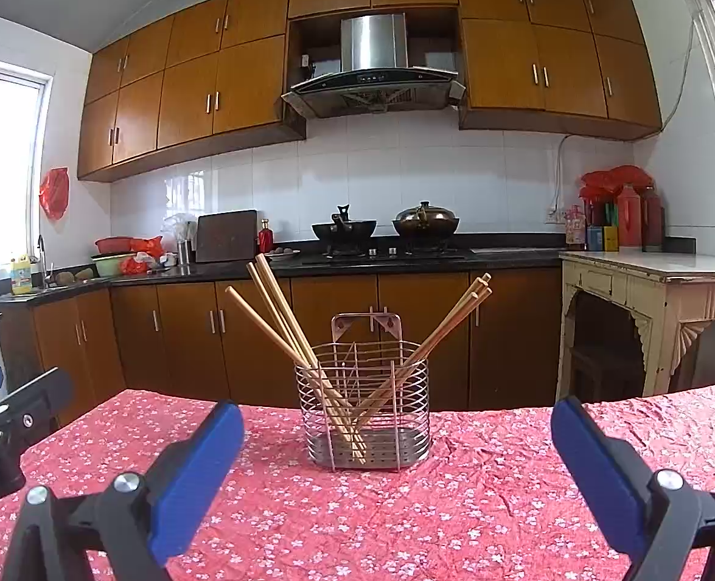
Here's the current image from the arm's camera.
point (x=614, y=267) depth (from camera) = 0.85 m
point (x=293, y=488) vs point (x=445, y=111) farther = point (x=445, y=111)
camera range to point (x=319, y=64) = 1.91 m
